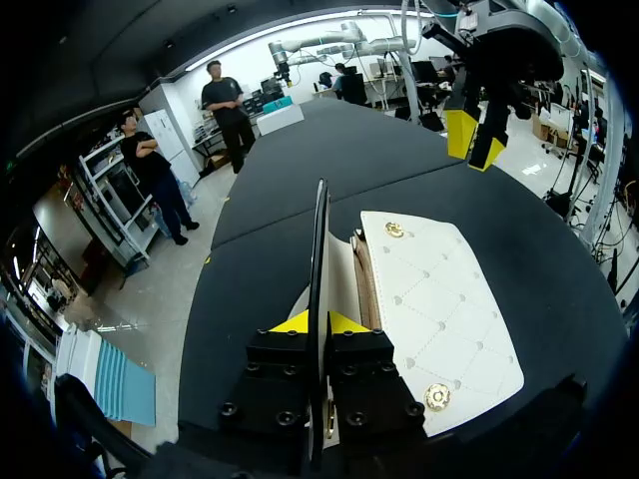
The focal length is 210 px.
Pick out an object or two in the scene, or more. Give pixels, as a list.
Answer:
- gold clasp (396,230)
- gold snap (436,396)

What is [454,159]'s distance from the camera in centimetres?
41.4

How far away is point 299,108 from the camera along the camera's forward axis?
4.239 feet

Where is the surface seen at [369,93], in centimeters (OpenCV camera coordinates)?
(116.9, -333.5, 397.5)

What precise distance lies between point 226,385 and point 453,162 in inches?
24.06

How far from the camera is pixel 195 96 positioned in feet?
12.373

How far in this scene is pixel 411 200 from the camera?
355 mm

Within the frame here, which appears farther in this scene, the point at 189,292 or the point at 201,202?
the point at 201,202

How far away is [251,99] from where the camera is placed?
399.8cm

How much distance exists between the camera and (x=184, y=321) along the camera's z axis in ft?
4.591

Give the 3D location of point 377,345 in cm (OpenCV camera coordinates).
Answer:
(2.3, 4.3, 7.3)

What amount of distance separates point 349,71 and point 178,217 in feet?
13.765

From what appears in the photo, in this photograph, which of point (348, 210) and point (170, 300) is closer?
point (348, 210)

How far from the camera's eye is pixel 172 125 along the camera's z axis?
11.942ft

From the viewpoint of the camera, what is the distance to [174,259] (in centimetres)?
218.5

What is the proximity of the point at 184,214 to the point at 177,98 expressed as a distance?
3.871m

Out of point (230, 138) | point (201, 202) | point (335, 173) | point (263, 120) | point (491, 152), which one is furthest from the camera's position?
point (201, 202)

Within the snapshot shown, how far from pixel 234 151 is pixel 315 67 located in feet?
10.401
